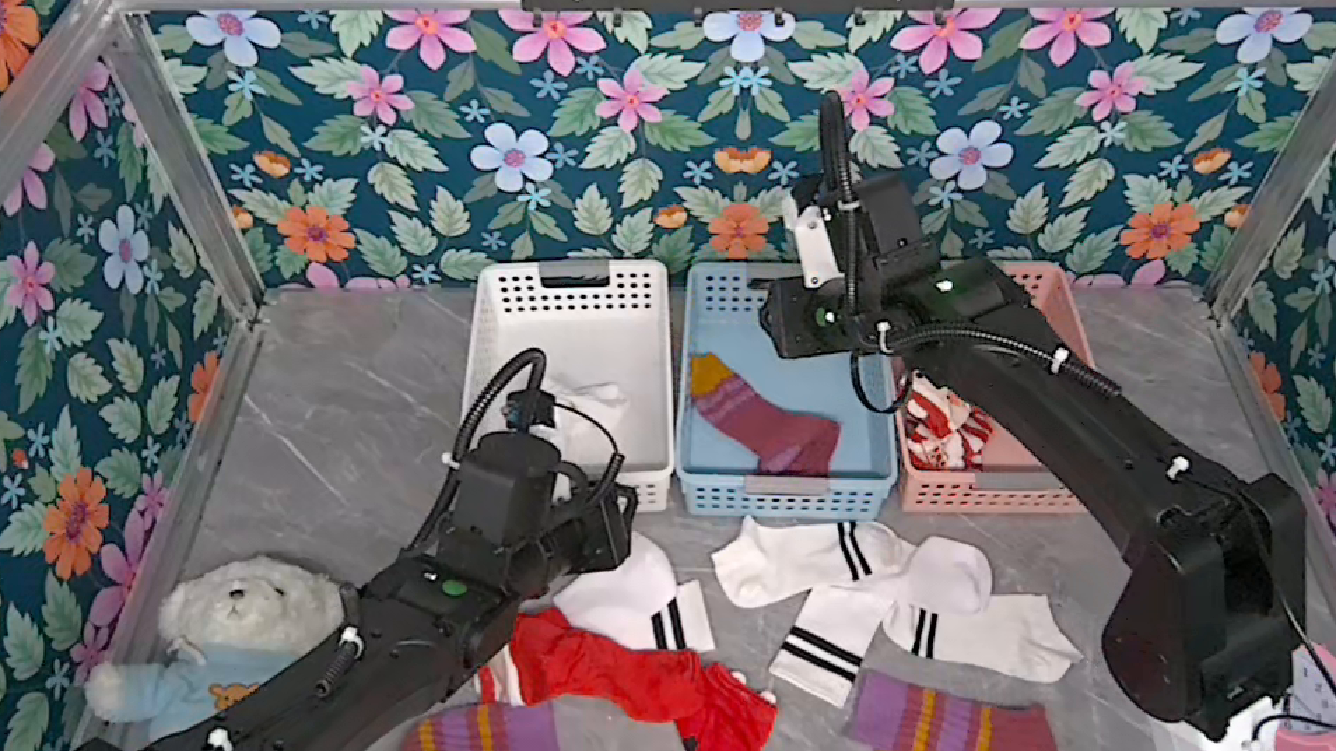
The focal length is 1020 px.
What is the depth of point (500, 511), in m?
0.654
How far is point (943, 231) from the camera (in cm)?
119.6
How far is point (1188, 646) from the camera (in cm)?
53.6
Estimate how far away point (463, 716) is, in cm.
88.9
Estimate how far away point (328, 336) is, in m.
1.190
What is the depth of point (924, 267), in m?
0.723
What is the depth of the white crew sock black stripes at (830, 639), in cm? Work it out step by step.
Endpoints: (804, 692), (857, 586)
Physical size: about 11.1 cm
Size in pixels = sqrt((857 - 804)^2 + (692 - 586)^2) = 119 px
Depth = focal length * physical size / size in pixels = 1020 * 11.1 / 119 = 95.1 cm
